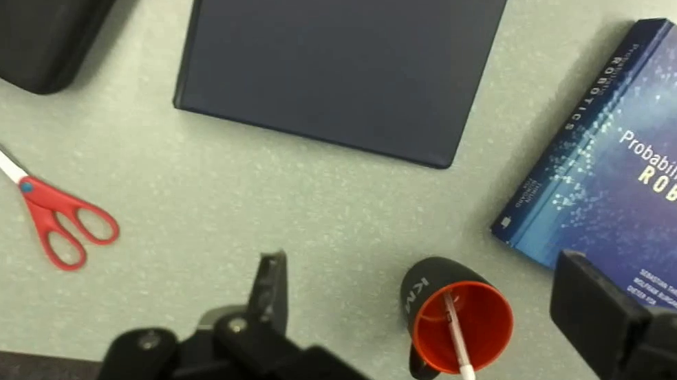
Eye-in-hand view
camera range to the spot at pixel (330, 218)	490 mm
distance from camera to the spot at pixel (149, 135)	452 mm
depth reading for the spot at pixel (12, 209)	452 mm
